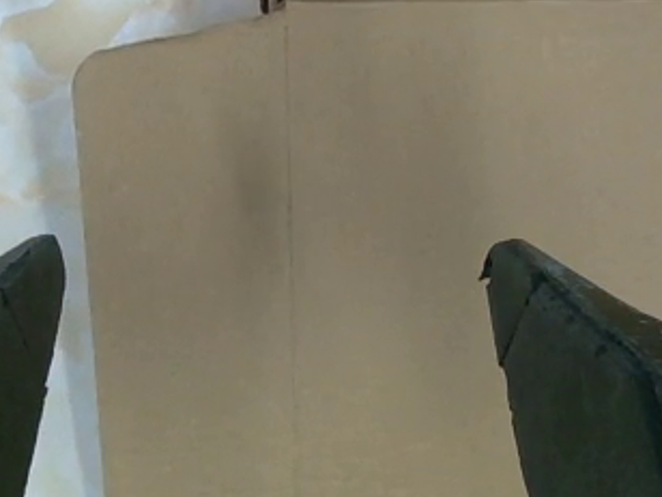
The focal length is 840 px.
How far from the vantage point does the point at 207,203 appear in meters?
0.23

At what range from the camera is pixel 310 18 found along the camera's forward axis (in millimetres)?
217

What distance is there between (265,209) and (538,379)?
117mm

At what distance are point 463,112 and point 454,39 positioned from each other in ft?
0.07

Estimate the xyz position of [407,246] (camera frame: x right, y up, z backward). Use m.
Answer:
(0.021, 0.001, -0.241)

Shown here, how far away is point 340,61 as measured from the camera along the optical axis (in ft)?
0.72

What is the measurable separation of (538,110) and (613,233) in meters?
0.04

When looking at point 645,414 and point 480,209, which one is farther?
point 480,209

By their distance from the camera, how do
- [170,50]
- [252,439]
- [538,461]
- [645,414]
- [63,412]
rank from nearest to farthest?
[645,414] < [538,461] < [170,50] < [252,439] < [63,412]

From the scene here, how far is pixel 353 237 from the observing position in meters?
0.24

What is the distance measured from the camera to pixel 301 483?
0.882ft

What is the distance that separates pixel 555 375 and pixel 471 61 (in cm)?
12.5

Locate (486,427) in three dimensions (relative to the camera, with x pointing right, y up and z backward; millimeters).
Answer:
(48, -54, -269)

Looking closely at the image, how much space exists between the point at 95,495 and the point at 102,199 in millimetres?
114

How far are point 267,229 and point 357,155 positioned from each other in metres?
0.03

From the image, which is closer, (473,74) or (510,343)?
(510,343)

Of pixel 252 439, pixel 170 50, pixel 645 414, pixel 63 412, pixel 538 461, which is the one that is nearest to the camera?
pixel 645 414

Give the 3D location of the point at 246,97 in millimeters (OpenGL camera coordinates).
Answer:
(-23, 40, -219)

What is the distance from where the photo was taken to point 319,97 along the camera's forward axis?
22.2cm

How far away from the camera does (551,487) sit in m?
0.12

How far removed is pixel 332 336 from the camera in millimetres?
250

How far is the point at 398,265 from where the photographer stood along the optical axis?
243mm

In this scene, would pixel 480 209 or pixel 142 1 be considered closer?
pixel 480 209
